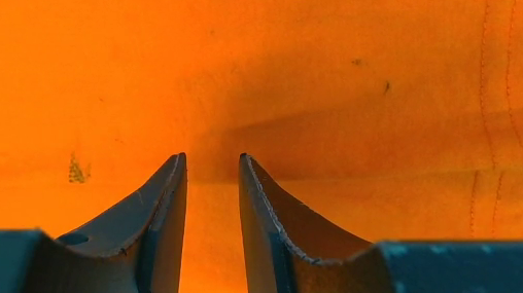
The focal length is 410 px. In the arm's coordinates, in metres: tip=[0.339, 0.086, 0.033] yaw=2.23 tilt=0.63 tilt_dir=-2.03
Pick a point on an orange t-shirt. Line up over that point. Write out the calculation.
Orange t-shirt: pixel (324, 20)
Where the gripper would land: (226, 145)
Error right in the picture: about 0.035 m
Error up in the picture: about 0.052 m
Picture right, in the arm's axes = (cos(yaw), sin(yaw)) = (cos(2.23), sin(2.23)) = (-0.612, 0.790)
Picture up, in the arm's axes = (-sin(yaw), cos(yaw)) = (-0.790, -0.612)
Move = error right * picture right + error up * picture up = 0.035 * (-0.612, 0.790) + 0.052 * (-0.790, -0.612) = (-0.062, -0.004) m
Goal = tip + move = (0.339, 0.086) + (-0.062, -0.004) = (0.277, 0.082) m
Length of the move = sqrt((-0.062)^2 + (-0.004)^2) = 0.062 m
Already lined up (within 0.02 m)? 0.062 >= 0.02, so no
